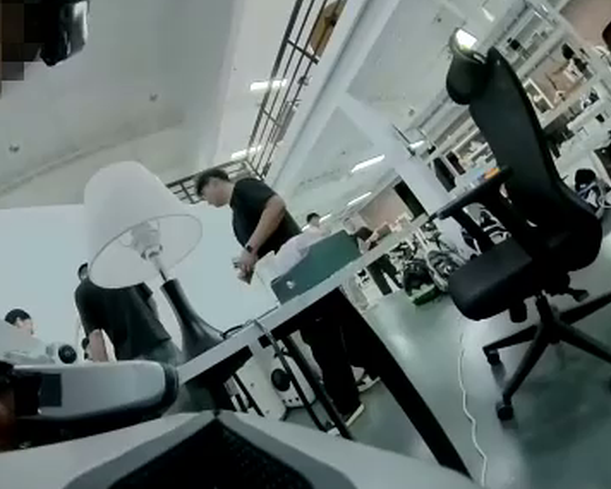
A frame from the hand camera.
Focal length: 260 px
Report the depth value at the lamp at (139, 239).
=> 0.37 meters
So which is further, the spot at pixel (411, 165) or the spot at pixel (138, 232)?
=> the spot at pixel (411, 165)
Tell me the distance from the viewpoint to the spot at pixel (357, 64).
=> 2.74 meters
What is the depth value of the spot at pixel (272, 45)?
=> 5.32 meters
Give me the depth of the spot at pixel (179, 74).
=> 4.69 meters
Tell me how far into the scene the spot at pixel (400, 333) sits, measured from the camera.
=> 2.20 meters
